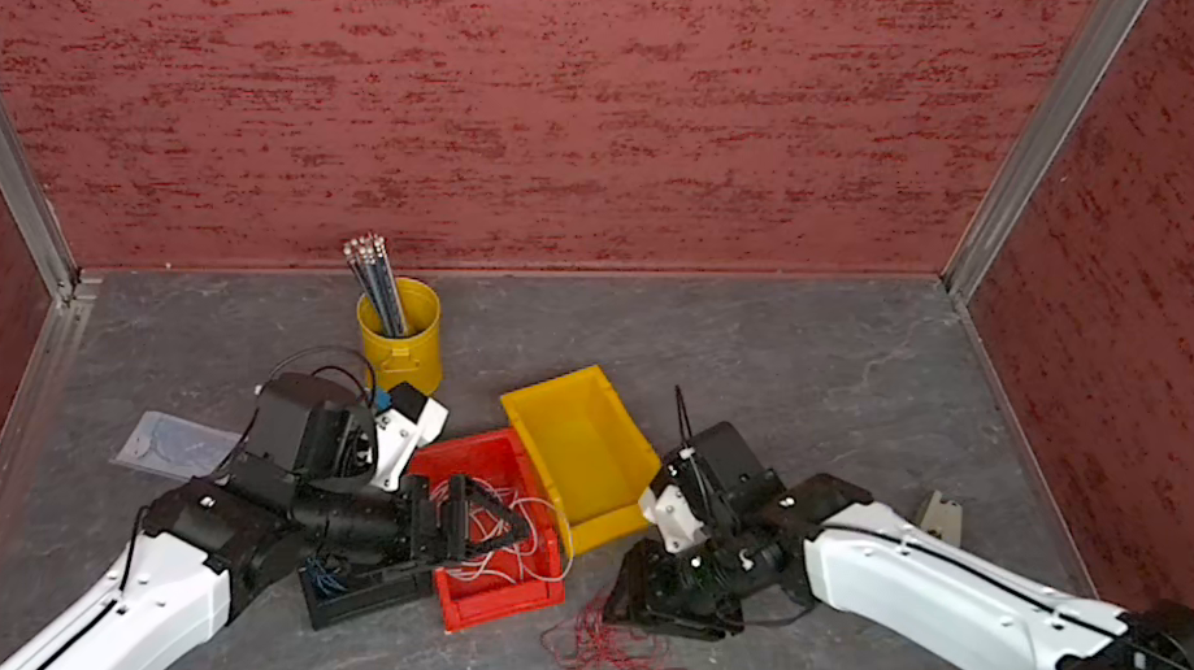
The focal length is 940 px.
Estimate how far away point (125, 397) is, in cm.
111.0
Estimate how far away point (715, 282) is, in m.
1.237
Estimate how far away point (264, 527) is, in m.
0.583
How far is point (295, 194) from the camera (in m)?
1.169
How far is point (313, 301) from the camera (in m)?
1.206
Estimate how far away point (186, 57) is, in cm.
101.7
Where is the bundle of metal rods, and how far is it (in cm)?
(368, 253), 101.1 cm
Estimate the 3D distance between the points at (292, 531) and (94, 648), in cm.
14.9
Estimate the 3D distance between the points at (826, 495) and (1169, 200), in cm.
56.2
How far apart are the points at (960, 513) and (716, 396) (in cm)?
28.3
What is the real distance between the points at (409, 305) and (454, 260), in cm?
18.8
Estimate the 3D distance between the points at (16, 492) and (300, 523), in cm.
57.3
